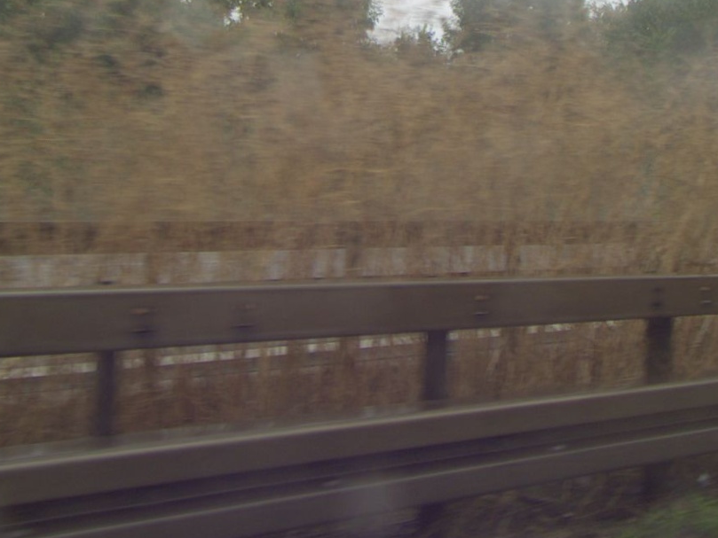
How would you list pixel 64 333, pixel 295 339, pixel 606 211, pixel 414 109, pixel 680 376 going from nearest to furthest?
pixel 64 333, pixel 295 339, pixel 414 109, pixel 680 376, pixel 606 211

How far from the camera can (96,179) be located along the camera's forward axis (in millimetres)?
3749

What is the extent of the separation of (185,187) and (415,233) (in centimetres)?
92

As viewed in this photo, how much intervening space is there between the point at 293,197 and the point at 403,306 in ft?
1.98

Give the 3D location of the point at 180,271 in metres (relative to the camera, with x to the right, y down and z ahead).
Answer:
(-0.63, 0.01, 3.07)

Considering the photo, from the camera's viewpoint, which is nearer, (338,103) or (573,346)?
(338,103)

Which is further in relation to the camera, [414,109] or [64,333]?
[414,109]

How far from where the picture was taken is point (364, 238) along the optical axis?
3511mm

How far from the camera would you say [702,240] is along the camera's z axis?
494 cm

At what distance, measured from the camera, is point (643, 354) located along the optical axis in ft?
14.1

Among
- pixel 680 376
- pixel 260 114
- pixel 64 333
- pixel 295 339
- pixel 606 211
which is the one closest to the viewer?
pixel 64 333

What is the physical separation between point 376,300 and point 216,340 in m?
0.60

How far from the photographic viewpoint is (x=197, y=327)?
9.20ft

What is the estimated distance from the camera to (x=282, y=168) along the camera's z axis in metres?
3.54

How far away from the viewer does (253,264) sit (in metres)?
3.44

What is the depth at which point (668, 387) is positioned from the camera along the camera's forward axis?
380 centimetres

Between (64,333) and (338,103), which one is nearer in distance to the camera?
(64,333)

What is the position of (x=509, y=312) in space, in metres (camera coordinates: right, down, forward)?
(0.61, 0.17, 3.58)

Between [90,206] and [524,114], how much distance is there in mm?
2044

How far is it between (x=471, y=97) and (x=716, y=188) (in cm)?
138

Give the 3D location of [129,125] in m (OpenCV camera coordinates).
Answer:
(-0.91, -0.54, 3.38)

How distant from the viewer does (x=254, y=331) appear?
119 inches

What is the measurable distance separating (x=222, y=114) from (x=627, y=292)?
1.98 meters
